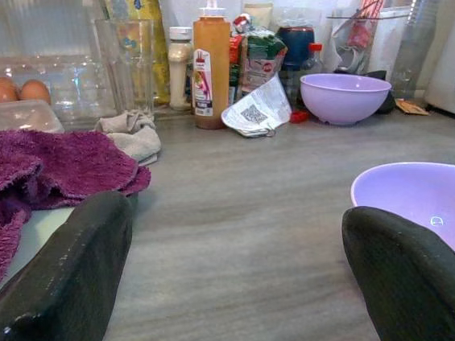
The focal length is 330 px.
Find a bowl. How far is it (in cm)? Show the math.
Position in the image: (340, 98)
Edge pixels: (303, 99), (384, 99)
Size in the image = 384 - 303 = 81 px
Actual size ≈ 12.0 cm
Distance = focal length * actual size / size in the image = 330 * 12.0 / 81 = 48.9 cm
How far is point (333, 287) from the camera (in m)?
0.215
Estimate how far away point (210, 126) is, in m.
0.487
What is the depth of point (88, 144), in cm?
29.0
